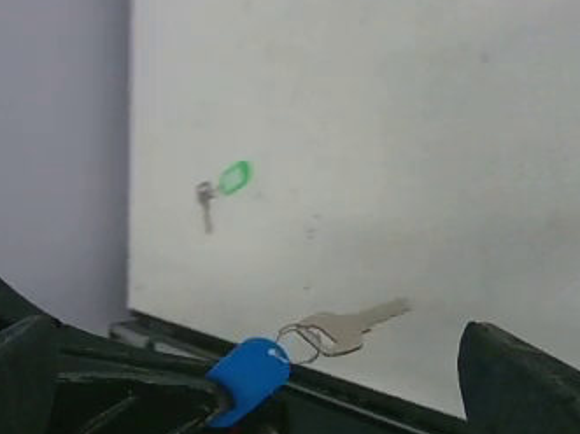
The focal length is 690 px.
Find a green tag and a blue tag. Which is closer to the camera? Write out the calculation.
Green tag: pixel (233, 179), depth ≈ 63.3 cm
Blue tag: pixel (253, 371), depth ≈ 26.4 cm
Comparison: 26.4 < 63.3
Closer to the camera: blue tag
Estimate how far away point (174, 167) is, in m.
0.730
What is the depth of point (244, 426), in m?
0.615
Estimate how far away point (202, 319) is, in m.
0.686
